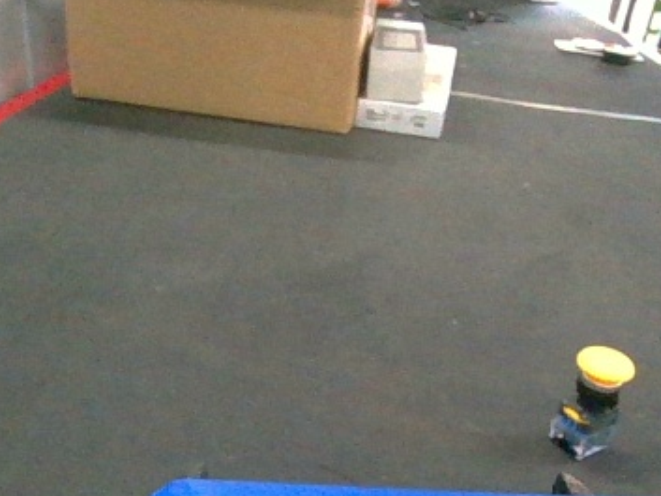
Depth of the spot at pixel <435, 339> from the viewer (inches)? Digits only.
27.0
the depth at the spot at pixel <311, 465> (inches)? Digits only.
20.3
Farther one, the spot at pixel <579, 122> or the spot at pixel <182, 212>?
spot at pixel <579, 122>
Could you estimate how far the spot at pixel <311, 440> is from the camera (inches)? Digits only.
21.2
